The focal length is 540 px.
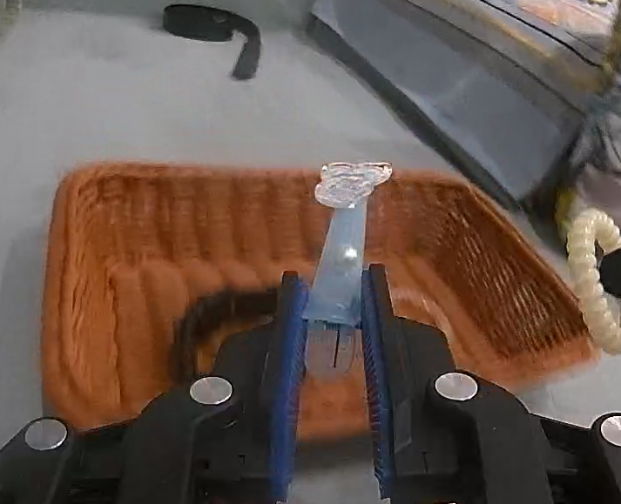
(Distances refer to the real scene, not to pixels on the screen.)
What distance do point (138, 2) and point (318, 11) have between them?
0.374 m

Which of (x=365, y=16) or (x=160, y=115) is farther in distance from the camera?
(x=365, y=16)

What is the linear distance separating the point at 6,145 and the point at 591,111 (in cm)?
56.6

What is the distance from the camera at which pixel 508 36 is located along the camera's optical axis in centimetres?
62.3

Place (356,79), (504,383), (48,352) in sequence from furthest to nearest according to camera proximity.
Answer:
1. (356,79)
2. (504,383)
3. (48,352)

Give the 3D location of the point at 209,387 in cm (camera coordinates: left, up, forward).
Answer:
(1.6, -2.2, 8.3)

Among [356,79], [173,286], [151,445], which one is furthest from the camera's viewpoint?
[356,79]

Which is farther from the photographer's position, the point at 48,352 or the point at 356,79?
the point at 356,79

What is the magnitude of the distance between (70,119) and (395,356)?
0.507 metres

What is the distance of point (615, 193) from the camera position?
45.0cm

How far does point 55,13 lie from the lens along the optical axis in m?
0.852

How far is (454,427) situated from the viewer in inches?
3.04

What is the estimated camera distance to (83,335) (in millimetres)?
227

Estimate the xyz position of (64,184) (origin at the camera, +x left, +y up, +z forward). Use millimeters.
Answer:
(142, 34, 283)

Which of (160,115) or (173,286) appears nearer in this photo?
(173,286)

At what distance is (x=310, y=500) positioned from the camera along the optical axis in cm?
23.8

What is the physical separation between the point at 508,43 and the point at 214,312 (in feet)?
1.801

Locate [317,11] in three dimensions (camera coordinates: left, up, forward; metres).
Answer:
(-0.012, 0.494, 1.030)

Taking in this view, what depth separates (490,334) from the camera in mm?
342

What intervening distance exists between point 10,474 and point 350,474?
0.214 meters

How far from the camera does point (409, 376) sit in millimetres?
89

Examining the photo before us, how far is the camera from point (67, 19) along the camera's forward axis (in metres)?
0.827

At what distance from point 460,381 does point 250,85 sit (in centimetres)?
66.4
